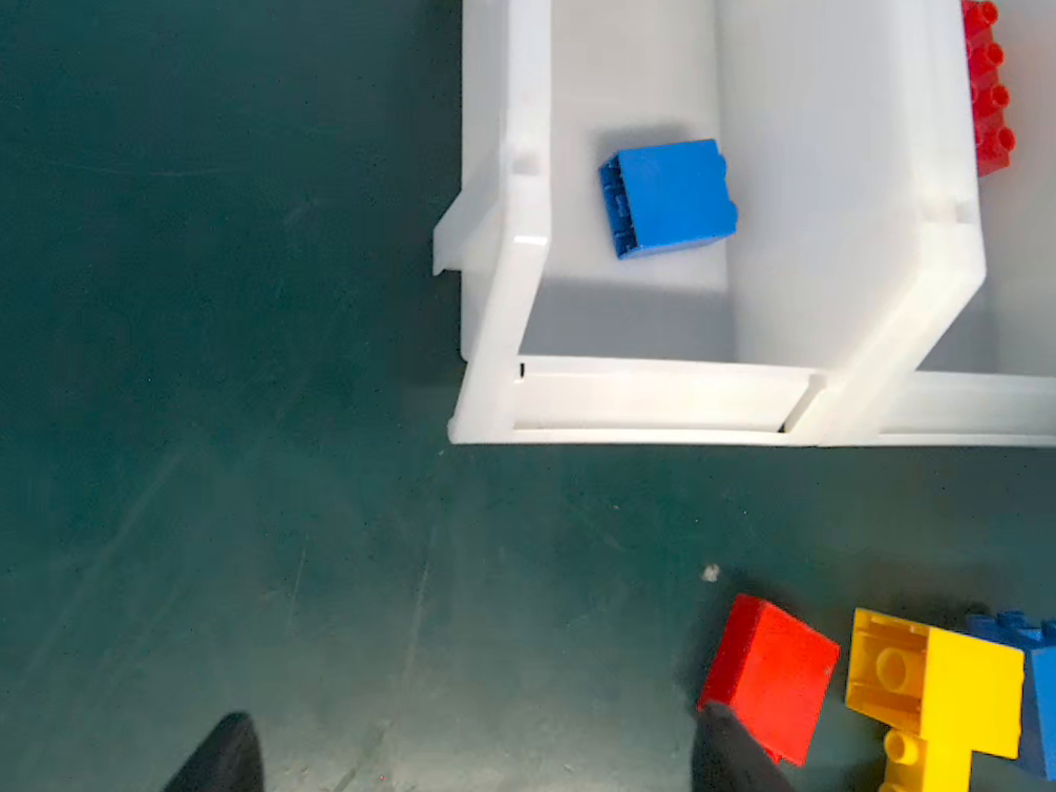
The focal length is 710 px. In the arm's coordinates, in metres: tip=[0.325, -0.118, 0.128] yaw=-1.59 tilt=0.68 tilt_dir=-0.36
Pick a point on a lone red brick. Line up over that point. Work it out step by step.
Lone red brick: at (771, 676)
Where the gripper would land: (361, 568)
Gap right in the image ~ 0.128 m
Gap up in the image ~ -0.036 m
Image right, in the arm's axes = (cos(yaw), sin(yaw)) = (cos(-1.59), sin(-1.59)) = (-0.019, -1.000)
Image up, in the arm's axes = (-sin(yaw), cos(yaw)) = (1.000, -0.019)
Move = gap right * image right + gap up * image up = 0.128 * (-0.019, -1.000) + (-0.036) * (1.000, -0.019) = (-0.038, -0.127) m
Target = tip + move = (0.325, -0.118) + (-0.038, -0.127) = (0.287, -0.245) m
Distance to move = sqrt((-0.038)**2 + (-0.127)**2) = 0.133 m
Lined up before moving (within 0.02 m)? 0.133 >= 0.02, so no
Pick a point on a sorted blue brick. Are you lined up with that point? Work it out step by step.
Sorted blue brick: at (668, 196)
Where the gripper would land: (361, 568)
Gap right in the image ~ 0.096 m
Gap up in the image ~ 0.107 m
Image right, in the arm's axes = (cos(yaw), sin(yaw)) = (cos(-1.59), sin(-1.59)) = (-0.019, -1.000)
Image up, in the arm's axes = (-sin(yaw), cos(yaw)) = (1.000, -0.019)
Move = gap right * image right + gap up * image up = 0.096 * (-0.019, -1.000) + 0.107 * (1.000, -0.019) = (0.105, -0.098) m
Target = tip + move = (0.325, -0.118) + (0.105, -0.098) = (0.430, -0.216) m
Distance to move = sqrt(0.105**2 + (-0.098)**2) = 0.144 m
Lined up (within 0.02 m)? 0.144 >= 0.02, so no
